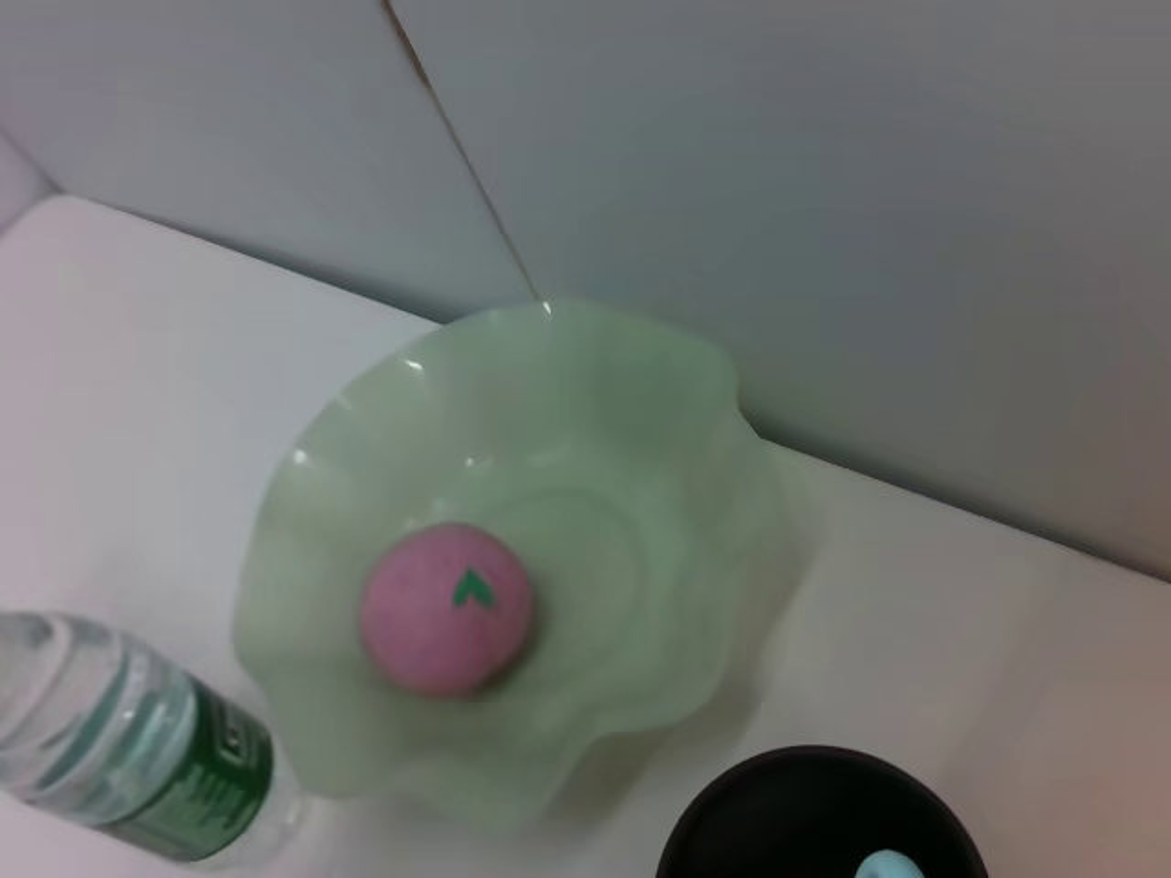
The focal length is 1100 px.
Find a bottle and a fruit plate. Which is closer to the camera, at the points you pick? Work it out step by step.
Bottle: at (119, 745), depth ≈ 35.0 cm
Fruit plate: at (579, 430), depth ≈ 48.6 cm
Compare the depths: 35.0 < 48.6
Closer: bottle
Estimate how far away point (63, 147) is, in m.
0.66
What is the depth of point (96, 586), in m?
0.53
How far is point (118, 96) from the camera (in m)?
0.56
